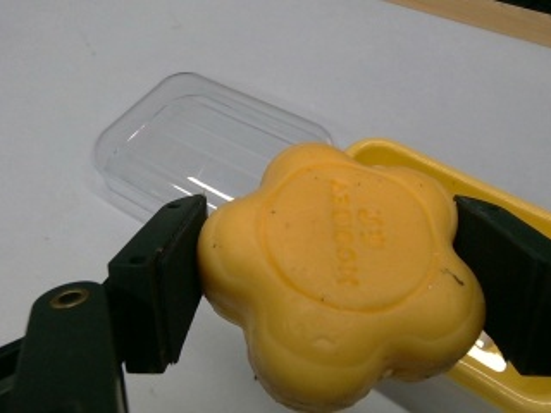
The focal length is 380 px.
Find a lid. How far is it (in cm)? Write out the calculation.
Position in the image: (193, 141)
Opposite edges: (114, 194), (262, 101)
Apparent span = sqrt((262 - 114)^2 + (194 - 101)^2) = 175 px
Real span: about 11.5 cm
Depth = focal length * real span / apparent span = 380 * 11.5 / 175 = 25.0 cm
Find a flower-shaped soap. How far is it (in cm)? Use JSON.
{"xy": [343, 283], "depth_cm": 6.5}
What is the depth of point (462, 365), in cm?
13.9
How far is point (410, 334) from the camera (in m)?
0.06
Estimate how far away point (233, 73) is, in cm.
28.2
